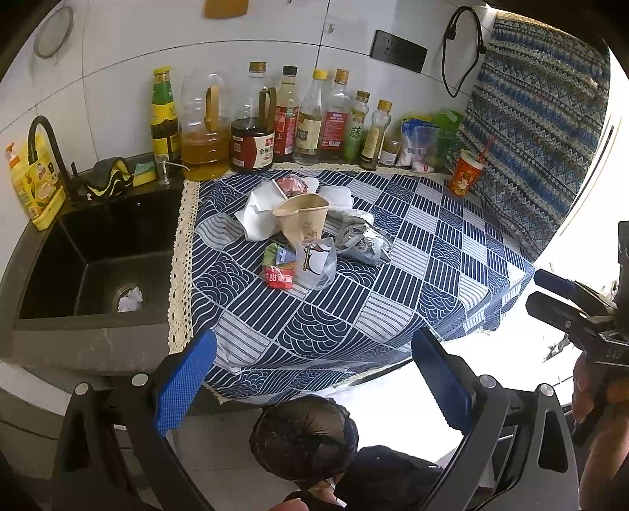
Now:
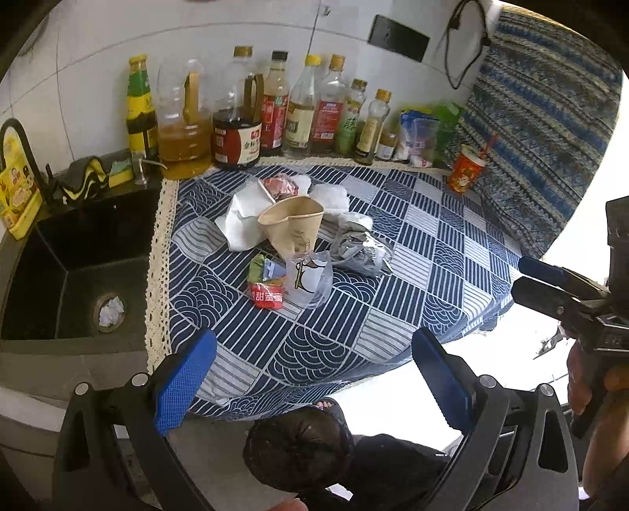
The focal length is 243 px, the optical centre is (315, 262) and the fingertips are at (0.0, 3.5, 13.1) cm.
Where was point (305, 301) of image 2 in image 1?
[313, 283]
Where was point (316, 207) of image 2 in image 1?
[323, 202]
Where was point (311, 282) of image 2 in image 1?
[318, 264]
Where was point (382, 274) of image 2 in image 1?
[382, 263]
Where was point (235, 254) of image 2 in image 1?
[252, 243]
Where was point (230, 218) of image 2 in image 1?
[248, 211]
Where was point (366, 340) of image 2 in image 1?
[366, 319]
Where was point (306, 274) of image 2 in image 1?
[313, 257]
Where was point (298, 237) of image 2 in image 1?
[306, 227]
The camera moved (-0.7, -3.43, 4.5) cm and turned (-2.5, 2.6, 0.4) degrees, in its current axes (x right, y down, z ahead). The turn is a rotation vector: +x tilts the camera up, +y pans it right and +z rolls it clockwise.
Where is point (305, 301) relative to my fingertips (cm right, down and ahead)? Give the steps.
Match in image 1: (313, 283)
Lens distortion: small
With the camera's turn undone = (313, 283) rotated by (2.5, -2.6, -0.4) degrees = (302, 272)
Parallax in y = 272 - 301 = -29 px
Pixels from centre = 272 - 262 = 10 px
Depth = (focal length * move down - pixels from centre * move ahead) / parallax = (243 * (-3.43) - 10 * 4.5) / (-29) = (-833.49 - 45) / (-29) = -878.49 / (-29) = 30.3 cm
Right of the camera = (x - centre x) * depth / focal length = (305 - 315) * 30.3 / 243 = -1.2 cm
Down from the camera = (y - centre y) * depth / focal length = (301 - 262) * 30.3 / 243 = 4.9 cm
Offset = (right, down, depth) - fingertips = (-1.2, 4.9, 30.3) - (0.0, 3.5, 13.1) = (-1.2, 1.4, 17.2) cm
If I closed now, would that point be between the fingertips? no
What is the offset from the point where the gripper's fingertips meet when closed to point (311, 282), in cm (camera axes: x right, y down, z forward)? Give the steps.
Match in image 1: (318, 264)
Lens distortion: small
With the camera's turn undone = (318, 264) rotated by (2.5, -2.6, -0.4) degrees = (307, 253)
Parallax in y = 253 - 282 = -29 px
Pixels from centre = 253 - 262 = -9 px
Depth = (focal length * move down - pixels from centre * move ahead) / parallax = (243 * (-3.43) - (-9) * 4.5) / (-29) = (-833.49 - (-40.5)) / (-29) = -792.99 / (-29) = 27.3 cm
Right of the camera = (x - centre x) * depth / focal length = (311 - 315) * 27.3 / 243 = -0.4 cm
Down from the camera = (y - centre y) * depth / focal length = (282 - 262) * 27.3 / 243 = 2.2 cm
Offset = (right, down, depth) - fingertips = (-0.4, 2.2, 27.3) - (0.0, 3.5, 13.1) = (-0.4, -1.3, 14.2) cm
If I closed now, would that point be between the fingertips? no
